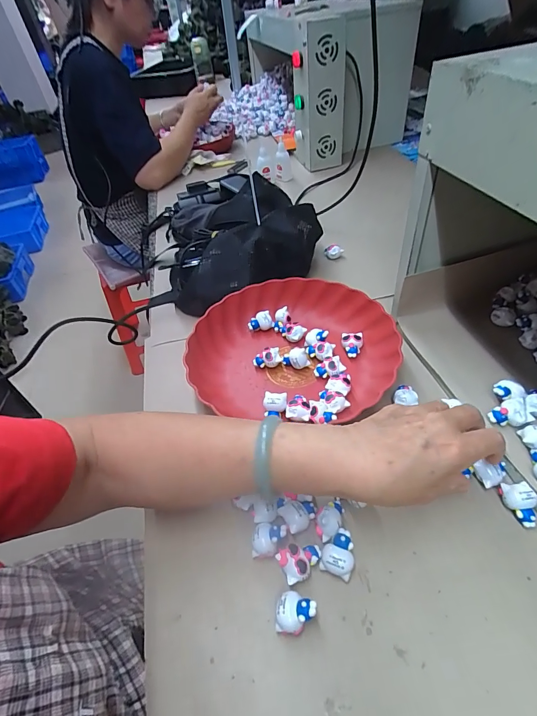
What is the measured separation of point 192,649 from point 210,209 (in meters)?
0.680

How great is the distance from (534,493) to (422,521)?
3.78 inches

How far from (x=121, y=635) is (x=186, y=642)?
0.075m

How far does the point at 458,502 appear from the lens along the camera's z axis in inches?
12.82

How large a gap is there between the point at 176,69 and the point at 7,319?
1563mm

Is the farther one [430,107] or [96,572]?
[96,572]

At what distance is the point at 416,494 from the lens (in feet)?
0.865

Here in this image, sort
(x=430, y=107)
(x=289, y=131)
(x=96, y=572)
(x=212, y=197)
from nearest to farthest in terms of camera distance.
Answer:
(x=430, y=107), (x=96, y=572), (x=212, y=197), (x=289, y=131)

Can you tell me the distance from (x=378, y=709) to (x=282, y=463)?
16.9 centimetres

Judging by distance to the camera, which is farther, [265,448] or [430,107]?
[430,107]

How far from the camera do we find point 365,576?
0.294 meters

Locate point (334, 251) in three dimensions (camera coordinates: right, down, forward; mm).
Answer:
(113, -180, 621)

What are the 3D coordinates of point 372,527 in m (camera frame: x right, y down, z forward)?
(0.090, 0.146, 0.317)

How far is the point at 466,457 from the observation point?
0.262 meters

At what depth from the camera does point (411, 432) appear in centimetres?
27.1

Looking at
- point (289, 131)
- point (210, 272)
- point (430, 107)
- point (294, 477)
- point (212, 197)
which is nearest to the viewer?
point (294, 477)

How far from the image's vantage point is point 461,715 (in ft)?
0.771

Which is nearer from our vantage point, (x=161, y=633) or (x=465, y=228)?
(x=161, y=633)

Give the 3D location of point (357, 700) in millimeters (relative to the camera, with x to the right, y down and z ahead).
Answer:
(60, 230, 246)

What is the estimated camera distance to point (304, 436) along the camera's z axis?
0.272 meters

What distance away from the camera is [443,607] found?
0.910ft

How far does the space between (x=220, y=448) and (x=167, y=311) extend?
1.106ft

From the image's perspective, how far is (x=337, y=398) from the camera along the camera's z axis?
1.299 ft
